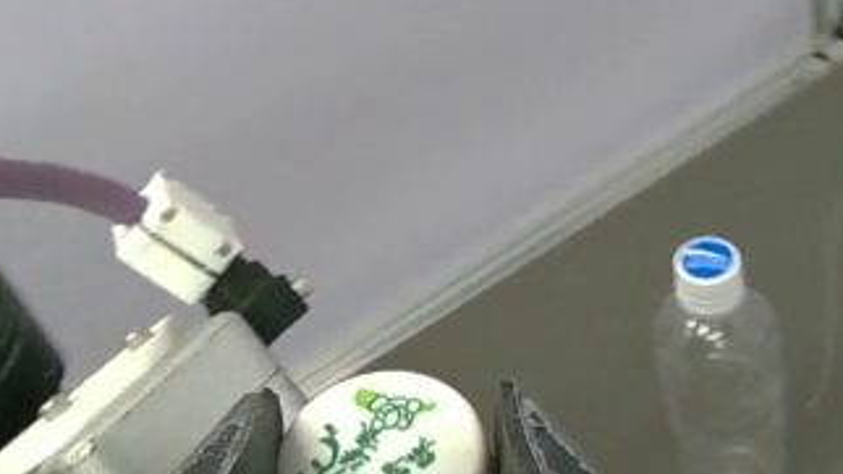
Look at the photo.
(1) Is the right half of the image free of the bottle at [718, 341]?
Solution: no
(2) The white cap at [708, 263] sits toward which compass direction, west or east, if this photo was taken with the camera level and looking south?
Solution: west
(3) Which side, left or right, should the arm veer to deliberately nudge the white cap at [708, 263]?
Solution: right
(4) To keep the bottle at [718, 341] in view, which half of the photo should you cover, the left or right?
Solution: left
